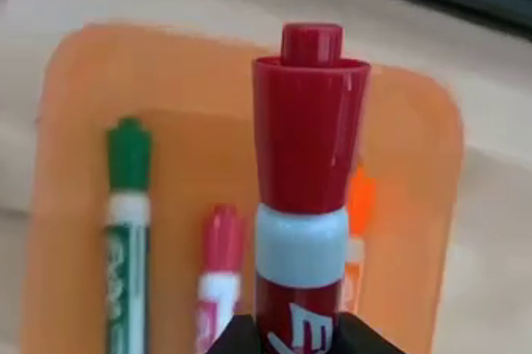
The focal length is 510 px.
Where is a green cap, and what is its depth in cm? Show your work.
Location: (127, 136)
Edges: (129, 117), (129, 189)
Size in pixels = 189 - 117 = 72 px
True size ≈ 2.7 cm
Distance = focal length · true size / size in pixels = 510 · 2.7 / 72 = 19.1 cm
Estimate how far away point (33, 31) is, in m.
0.203
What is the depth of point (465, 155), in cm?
22.4
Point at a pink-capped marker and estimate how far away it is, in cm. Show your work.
Location: (223, 222)
Edges: (200, 281), (239, 284)
Size in pixels = √((239 - 200)² + (284 - 281)²) = 39 px
True size ≈ 1.6 cm
Distance = focal length · true size / size in pixels = 510 · 1.6 / 39 = 20.9 cm
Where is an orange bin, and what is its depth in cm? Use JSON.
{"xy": [109, 81], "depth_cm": 20.7}
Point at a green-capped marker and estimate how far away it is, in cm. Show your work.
Location: (127, 233)
Edges: (106, 274), (146, 274)
Size in pixels = 146 - 106 = 40 px
True size ≈ 1.5 cm
Distance = focal length · true size / size in pixels = 510 · 1.5 / 40 = 19.1 cm
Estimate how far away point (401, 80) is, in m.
0.219
